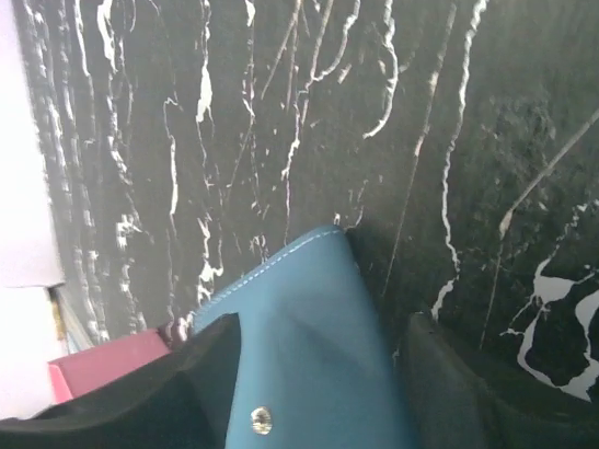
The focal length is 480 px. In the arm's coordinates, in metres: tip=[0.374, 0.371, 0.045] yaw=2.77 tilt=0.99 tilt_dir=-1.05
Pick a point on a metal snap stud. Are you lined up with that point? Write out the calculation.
Metal snap stud: pixel (262, 424)
Where the gripper would land, going straight down: (331, 309)
Error right in the picture ~ -0.010 m
Error up in the picture ~ -0.038 m
Picture right, in the arm's axes = (cos(yaw), sin(yaw)) = (cos(2.77), sin(2.77)) = (-0.932, 0.363)
Picture up, in the arm's axes = (-sin(yaw), cos(yaw)) = (-0.363, -0.932)
Move = error right * picture right + error up * picture up = -0.010 * (-0.932, 0.363) + (-0.038) * (-0.363, -0.932) = (0.023, 0.032) m
New position = tip + move = (0.374, 0.371) + (0.023, 0.032) = (0.397, 0.403) m
Length of the move = sqrt(0.023**2 + 0.032**2) = 0.039 m
Lined up (within 0.02 m)? 0.039 >= 0.02, so no
